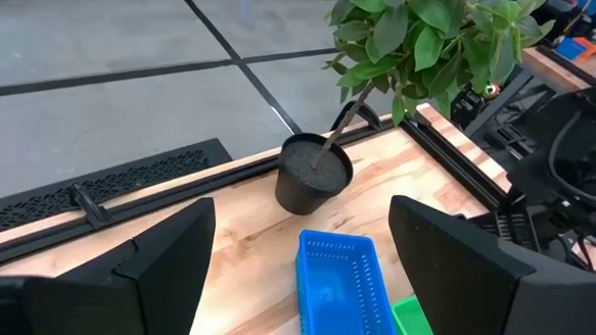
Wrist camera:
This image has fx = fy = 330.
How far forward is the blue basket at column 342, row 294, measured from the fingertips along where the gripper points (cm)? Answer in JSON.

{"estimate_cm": 28.4}

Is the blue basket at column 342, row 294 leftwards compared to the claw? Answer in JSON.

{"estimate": false}

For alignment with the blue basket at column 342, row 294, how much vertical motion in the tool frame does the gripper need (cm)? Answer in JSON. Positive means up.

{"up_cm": -29.9}

